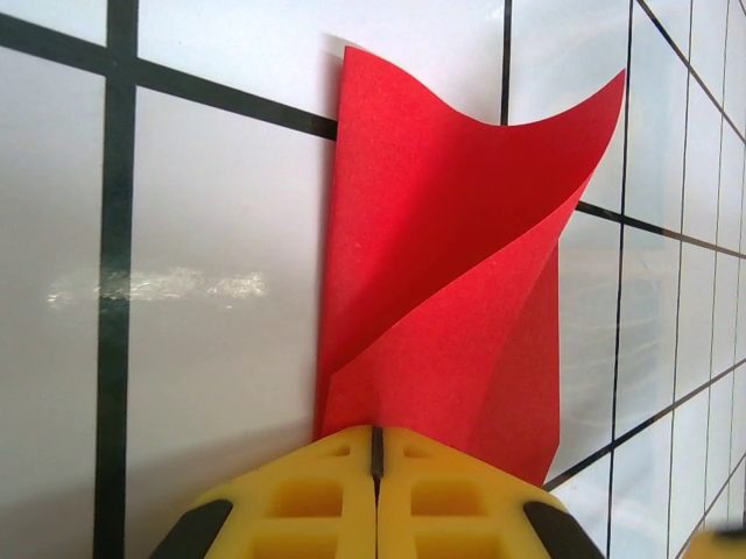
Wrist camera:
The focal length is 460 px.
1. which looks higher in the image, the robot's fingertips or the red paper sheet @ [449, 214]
the red paper sheet @ [449, 214]
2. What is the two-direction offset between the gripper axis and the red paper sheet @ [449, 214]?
1.7 cm to the right and 3.8 cm up
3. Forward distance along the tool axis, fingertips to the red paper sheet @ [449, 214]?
roughly 3.8 cm
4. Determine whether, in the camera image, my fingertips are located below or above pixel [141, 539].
above
